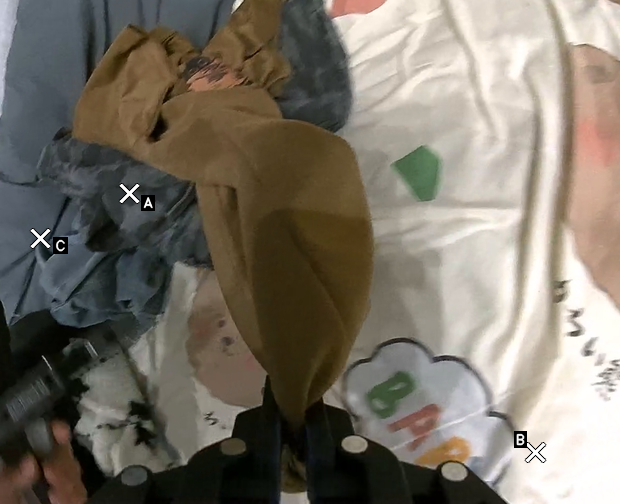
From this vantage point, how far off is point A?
14.3 in.
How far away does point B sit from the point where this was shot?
5.9 in.
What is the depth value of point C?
19.6 in.
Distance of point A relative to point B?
19.2 in.
